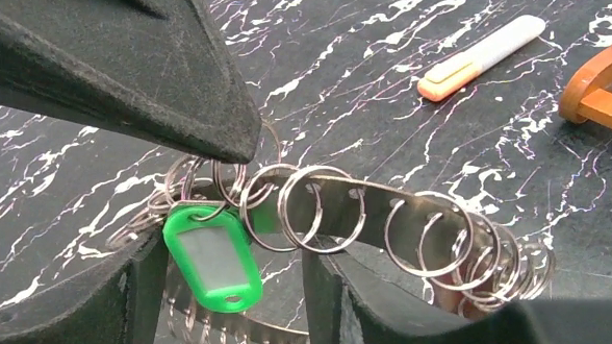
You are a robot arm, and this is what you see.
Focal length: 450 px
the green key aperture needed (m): 0.020
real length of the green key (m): 0.031
